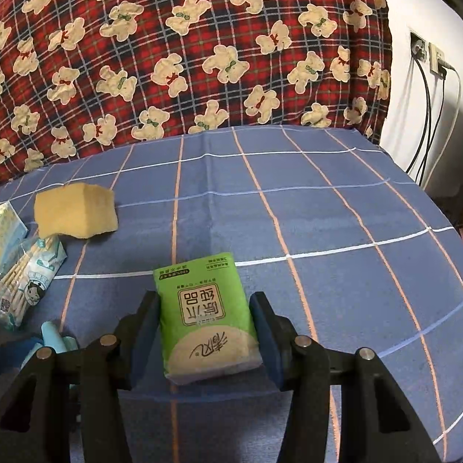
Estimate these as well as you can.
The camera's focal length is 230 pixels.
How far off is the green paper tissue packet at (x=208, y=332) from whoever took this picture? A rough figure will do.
The green paper tissue packet at (x=208, y=332) sits about 10 cm away.
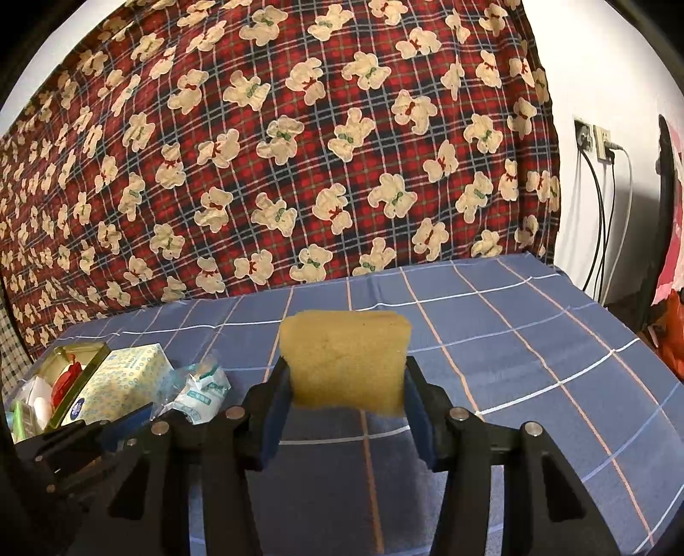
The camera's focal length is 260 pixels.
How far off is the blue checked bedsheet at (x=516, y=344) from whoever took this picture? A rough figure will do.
The blue checked bedsheet at (x=516, y=344) sits about 23 cm away.
